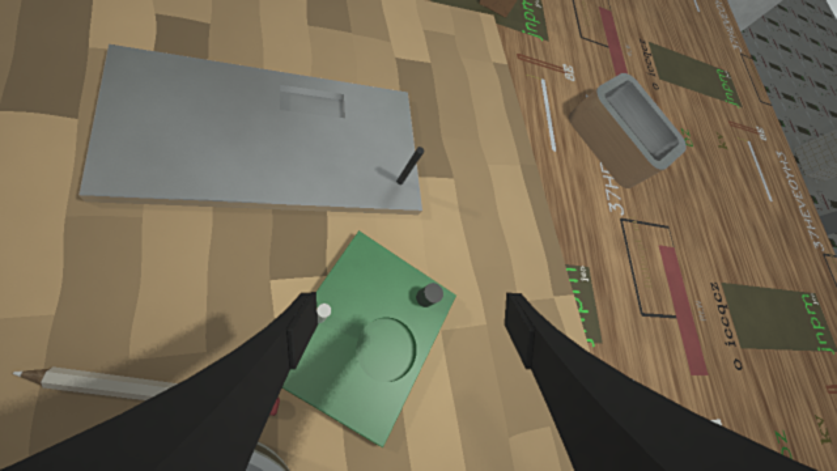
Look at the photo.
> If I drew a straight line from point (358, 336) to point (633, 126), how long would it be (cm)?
35
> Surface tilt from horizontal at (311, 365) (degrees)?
0
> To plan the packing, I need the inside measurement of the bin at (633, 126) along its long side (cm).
8
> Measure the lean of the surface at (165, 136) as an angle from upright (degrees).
90
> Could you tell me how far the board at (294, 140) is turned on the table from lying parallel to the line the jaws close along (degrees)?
7
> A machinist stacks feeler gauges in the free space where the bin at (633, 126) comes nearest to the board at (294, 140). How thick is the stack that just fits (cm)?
18
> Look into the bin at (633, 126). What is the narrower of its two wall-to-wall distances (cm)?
5
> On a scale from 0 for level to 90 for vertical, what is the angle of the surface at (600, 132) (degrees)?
90
